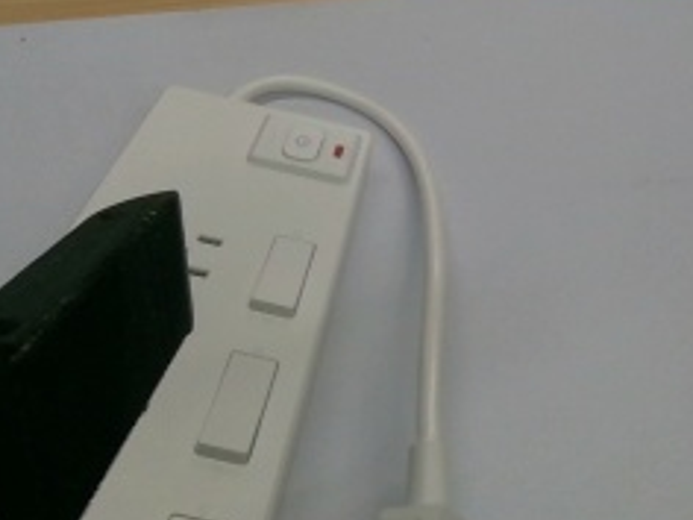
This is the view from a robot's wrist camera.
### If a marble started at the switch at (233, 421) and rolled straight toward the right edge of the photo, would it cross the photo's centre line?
Yes.

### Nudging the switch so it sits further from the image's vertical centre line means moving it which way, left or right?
Left.

